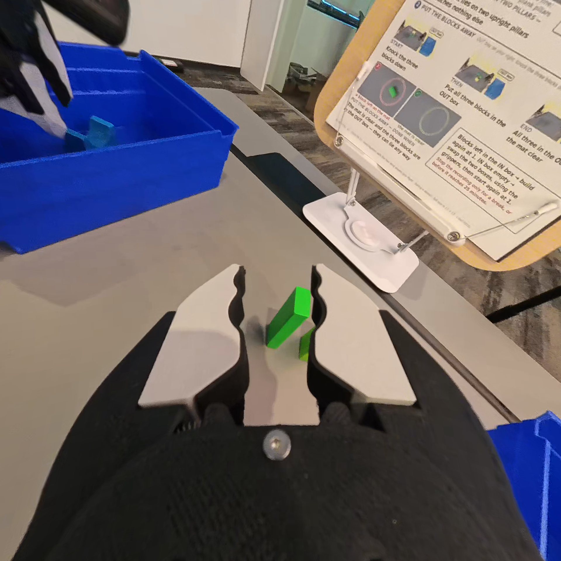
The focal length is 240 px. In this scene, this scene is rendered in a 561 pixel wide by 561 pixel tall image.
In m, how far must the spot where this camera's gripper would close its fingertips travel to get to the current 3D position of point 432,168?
0.266

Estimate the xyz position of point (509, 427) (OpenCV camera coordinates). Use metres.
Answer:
(0.234, 0.150, 0.241)

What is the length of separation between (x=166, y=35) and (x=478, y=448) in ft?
10.941

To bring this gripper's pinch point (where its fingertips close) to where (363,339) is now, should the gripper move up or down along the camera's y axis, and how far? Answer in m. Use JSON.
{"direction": "down", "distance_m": 0.027}

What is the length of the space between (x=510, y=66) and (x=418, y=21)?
111 mm

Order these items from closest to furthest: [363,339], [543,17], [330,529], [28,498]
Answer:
[330,529]
[363,339]
[28,498]
[543,17]

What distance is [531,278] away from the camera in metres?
2.374

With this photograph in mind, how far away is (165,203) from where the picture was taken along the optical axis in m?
0.338

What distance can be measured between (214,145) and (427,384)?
352mm

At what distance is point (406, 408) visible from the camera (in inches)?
2.41

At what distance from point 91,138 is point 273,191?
28.8 cm

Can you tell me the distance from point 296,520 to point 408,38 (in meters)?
0.424

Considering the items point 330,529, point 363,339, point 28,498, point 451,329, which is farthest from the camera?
point 451,329

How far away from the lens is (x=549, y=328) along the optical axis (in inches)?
76.25

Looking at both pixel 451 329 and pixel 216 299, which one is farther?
pixel 451 329

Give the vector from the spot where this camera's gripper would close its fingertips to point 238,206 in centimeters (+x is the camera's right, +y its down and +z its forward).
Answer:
(-6.9, -11.6, 24.6)

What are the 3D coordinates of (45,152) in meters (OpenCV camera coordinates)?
(-0.320, -0.175, 0.320)

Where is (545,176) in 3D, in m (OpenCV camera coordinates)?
(0.272, -0.107, 0.241)

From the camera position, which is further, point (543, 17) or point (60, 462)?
point (543, 17)

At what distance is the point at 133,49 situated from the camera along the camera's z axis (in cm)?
209.6

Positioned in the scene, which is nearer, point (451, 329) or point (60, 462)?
point (60, 462)

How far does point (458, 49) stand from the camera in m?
0.254

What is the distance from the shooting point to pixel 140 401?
6.2 centimetres

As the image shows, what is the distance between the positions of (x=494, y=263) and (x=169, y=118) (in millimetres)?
516

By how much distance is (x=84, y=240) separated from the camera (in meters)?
0.270

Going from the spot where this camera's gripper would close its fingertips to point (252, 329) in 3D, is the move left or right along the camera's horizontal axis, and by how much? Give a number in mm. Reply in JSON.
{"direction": "left", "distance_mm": 32}

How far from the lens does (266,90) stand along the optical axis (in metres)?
2.909
